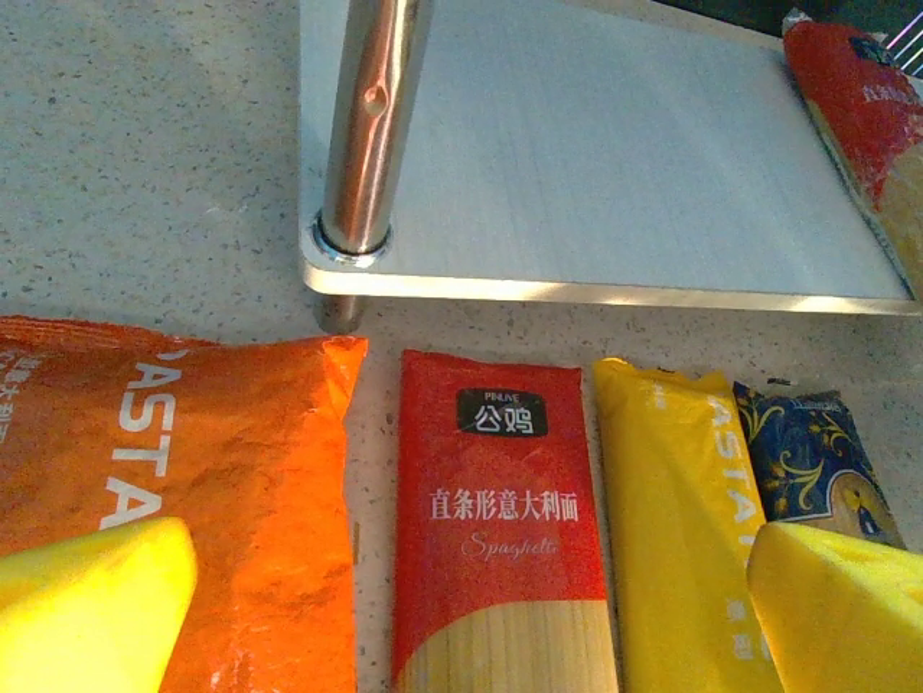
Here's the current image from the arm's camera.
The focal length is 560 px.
Question: If the picture were gradually cropped from its right side, which of the yellow pack at <687, 519> or the red pack at <501, 609> would survive longer?
Answer: The red pack.

Question: Using pixel coordinates with the origin at the top-left corner, does the red pack at <501, 609> have a larger x value than the yellow pack at <687, 519>?
Answer: No.

